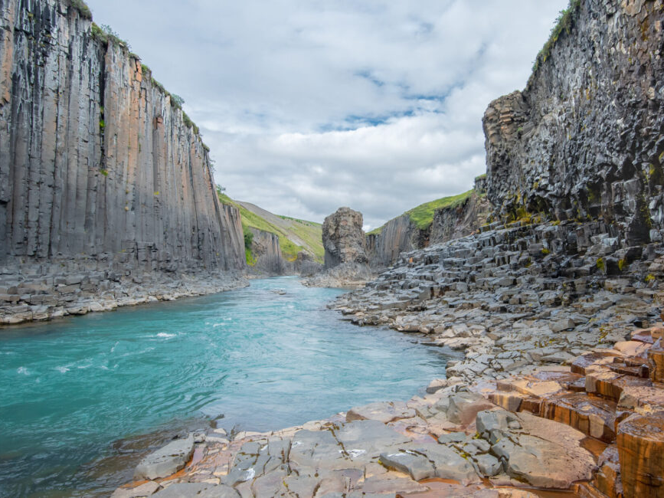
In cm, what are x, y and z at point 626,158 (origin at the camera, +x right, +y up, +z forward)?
(1114, 340, 1356)

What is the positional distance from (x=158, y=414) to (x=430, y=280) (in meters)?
18.2

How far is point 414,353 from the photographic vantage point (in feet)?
41.0

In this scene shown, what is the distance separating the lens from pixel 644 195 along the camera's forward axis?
42.0 feet

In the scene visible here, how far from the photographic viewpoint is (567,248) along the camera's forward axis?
1691cm

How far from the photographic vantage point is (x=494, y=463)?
12.7ft

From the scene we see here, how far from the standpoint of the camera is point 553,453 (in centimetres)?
375

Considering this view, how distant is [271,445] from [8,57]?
2722 centimetres

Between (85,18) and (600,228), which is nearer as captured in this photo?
(600,228)

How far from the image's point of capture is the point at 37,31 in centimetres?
2329

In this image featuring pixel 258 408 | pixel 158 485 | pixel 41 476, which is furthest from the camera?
pixel 258 408

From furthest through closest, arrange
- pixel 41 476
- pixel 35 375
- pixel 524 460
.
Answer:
pixel 35 375
pixel 41 476
pixel 524 460

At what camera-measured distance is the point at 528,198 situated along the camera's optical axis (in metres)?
24.1

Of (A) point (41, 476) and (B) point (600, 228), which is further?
(B) point (600, 228)

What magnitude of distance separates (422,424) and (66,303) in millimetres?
22741

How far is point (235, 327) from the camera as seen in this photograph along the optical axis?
18634 millimetres

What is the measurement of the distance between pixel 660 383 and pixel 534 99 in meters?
29.8

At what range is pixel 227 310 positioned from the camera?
82.1 feet

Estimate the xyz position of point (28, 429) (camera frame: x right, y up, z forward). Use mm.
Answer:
(-5792, -3459, 7444)

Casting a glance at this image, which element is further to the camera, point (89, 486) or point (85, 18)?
point (85, 18)

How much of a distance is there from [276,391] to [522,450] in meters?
6.66

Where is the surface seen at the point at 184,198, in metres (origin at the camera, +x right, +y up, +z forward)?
(-15.38, 5.32, 39.86)

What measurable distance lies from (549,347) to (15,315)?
2243 cm
